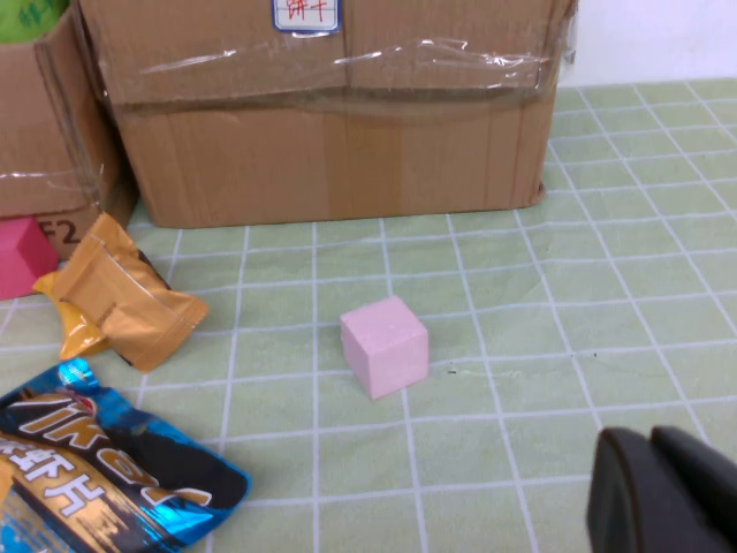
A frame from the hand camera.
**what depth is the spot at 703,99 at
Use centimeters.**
63.4cm

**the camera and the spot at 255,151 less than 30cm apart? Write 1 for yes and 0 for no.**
0

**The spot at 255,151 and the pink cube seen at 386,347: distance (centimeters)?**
18.0cm

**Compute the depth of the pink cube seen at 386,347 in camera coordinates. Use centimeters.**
36.5cm

